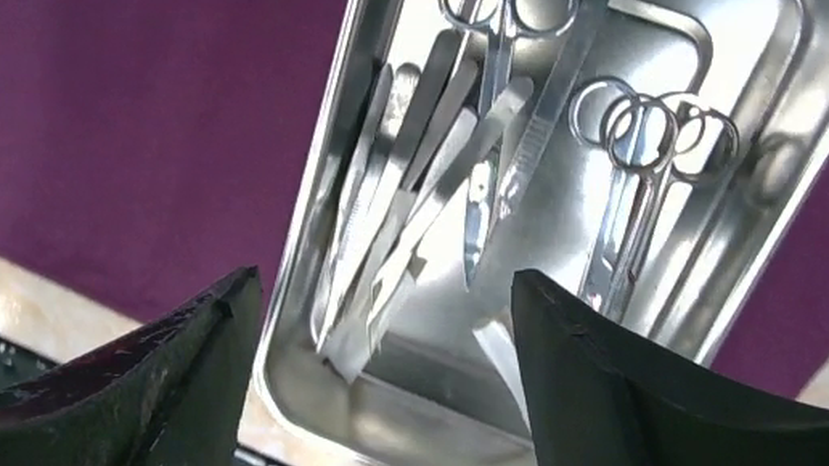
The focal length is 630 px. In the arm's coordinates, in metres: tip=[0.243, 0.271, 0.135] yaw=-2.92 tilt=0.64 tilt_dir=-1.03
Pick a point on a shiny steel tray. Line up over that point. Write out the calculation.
Shiny steel tray: at (765, 39)
Where the gripper would land: (454, 166)
Offset right in the image ≈ 0.111 m
Offset up in the image ≈ 0.054 m
Image right, in the arm's axes = (cos(yaw), sin(yaw)) = (cos(-2.92), sin(-2.92)) = (-0.976, -0.220)
Image up, in the arm's axes = (-sin(yaw), cos(yaw)) = (0.220, -0.976)
Move = offset right × image right + offset up × image up = 0.111 × (-0.976, -0.220) + 0.054 × (0.220, -0.976) = (-0.096, -0.077) m
Goal = tip + move = (0.243, 0.271) + (-0.096, -0.077) = (0.147, 0.194) m
Length of the move = √((-0.096)² + (-0.077)²) = 0.123 m
Lined up to begin with (within 0.02 m)? 0.123 ≥ 0.02, so no
